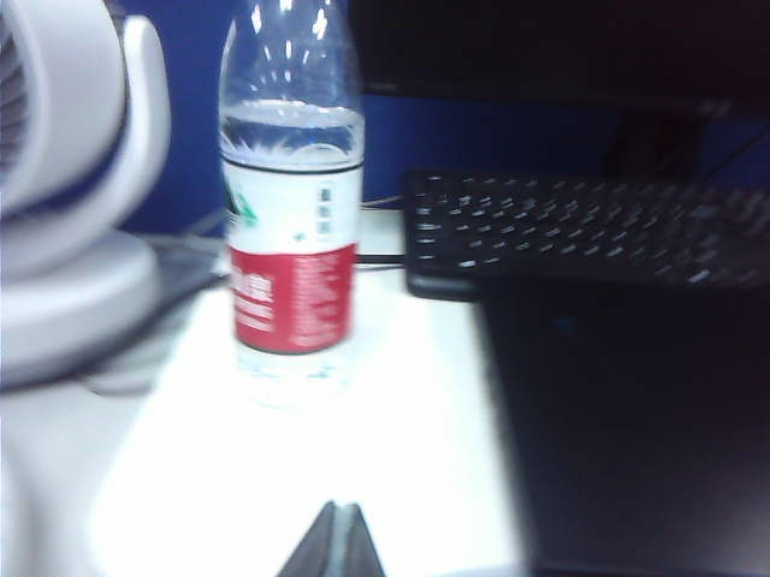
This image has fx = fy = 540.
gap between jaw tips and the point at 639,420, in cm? Around 22.5 centimetres, I'd say.
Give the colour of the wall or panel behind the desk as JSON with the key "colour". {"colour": "blue"}
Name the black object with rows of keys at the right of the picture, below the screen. A computer keyboard
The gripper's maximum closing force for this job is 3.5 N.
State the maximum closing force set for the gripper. 3.5 N
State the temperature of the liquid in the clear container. Can't tell from the photo
